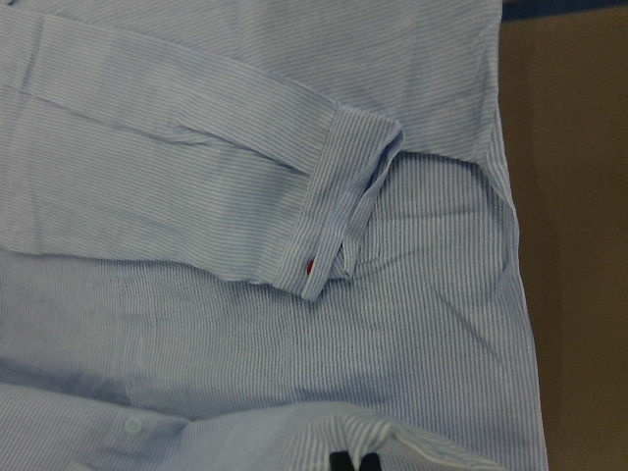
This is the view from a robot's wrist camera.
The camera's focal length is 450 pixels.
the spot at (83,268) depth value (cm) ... 34.5
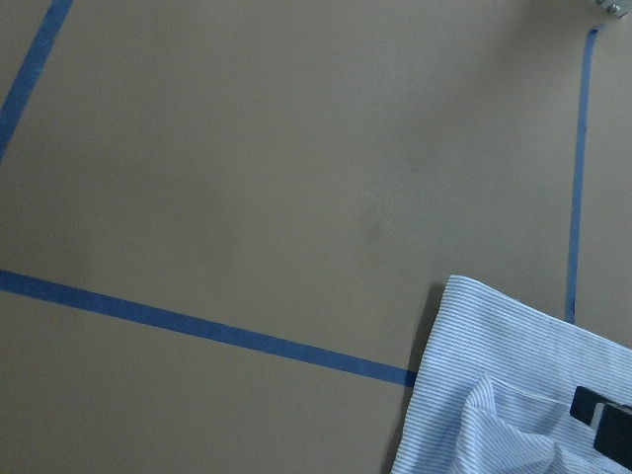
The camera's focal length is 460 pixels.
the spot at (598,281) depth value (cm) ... 36.8
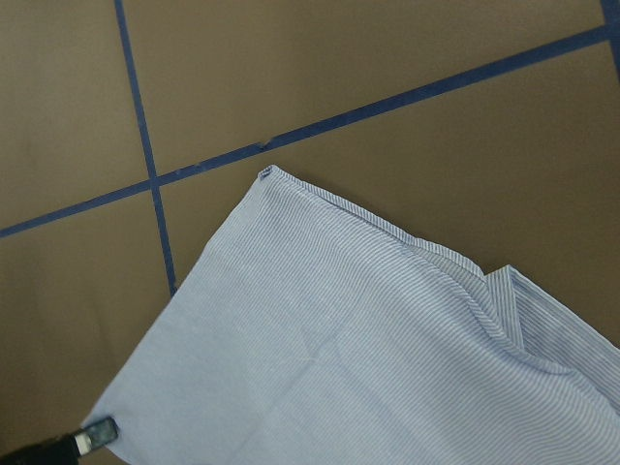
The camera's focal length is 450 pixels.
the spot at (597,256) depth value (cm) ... 29.0
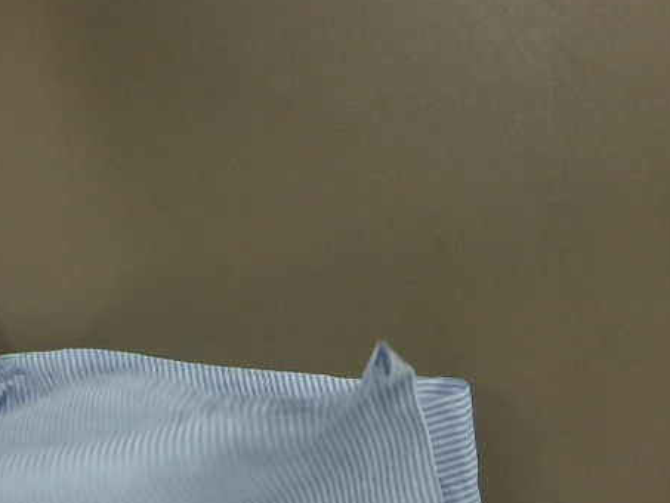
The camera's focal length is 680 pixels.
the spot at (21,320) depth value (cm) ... 27.8
